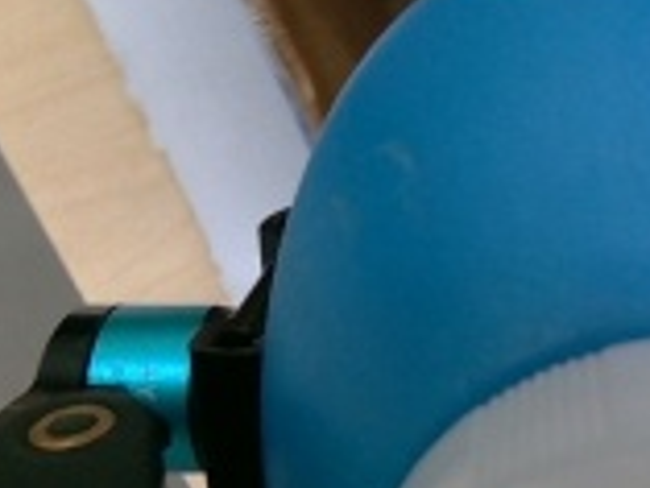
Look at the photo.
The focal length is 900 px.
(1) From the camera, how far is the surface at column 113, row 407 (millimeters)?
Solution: 91 millimeters.
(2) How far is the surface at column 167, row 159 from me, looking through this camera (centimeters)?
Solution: 44.1 centimeters.
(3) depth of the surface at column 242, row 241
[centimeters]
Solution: 44.0 centimeters.
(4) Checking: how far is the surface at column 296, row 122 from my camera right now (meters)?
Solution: 0.418 meters.
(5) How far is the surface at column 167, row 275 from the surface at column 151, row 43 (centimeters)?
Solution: 10.9 centimeters.
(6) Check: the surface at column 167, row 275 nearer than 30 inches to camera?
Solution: Yes.
